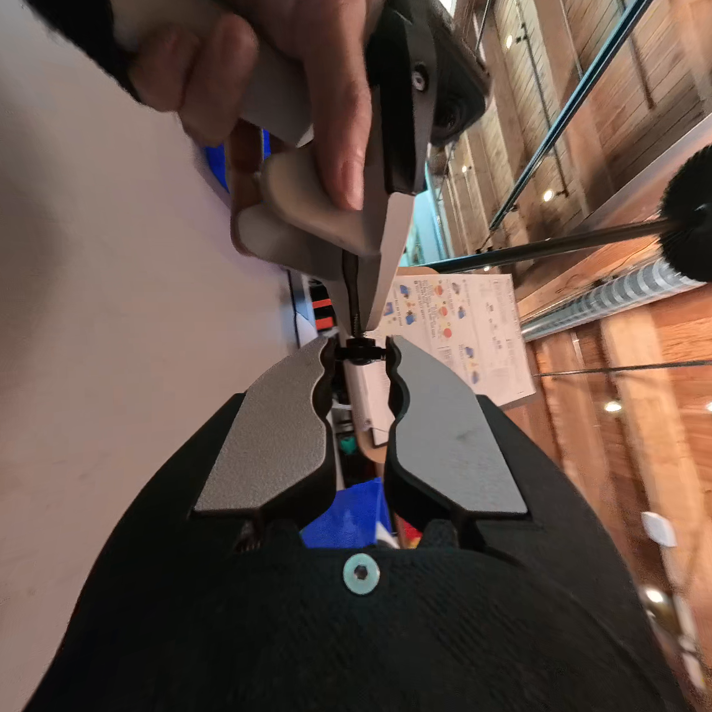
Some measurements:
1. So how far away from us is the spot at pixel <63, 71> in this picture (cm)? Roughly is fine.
18 centimeters
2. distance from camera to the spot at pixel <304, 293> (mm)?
701 millimeters
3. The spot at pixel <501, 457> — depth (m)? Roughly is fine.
0.07 meters
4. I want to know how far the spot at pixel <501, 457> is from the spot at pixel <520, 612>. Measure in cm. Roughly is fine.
3 centimeters
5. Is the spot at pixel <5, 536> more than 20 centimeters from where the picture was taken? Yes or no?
No
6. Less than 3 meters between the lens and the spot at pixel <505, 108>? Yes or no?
No
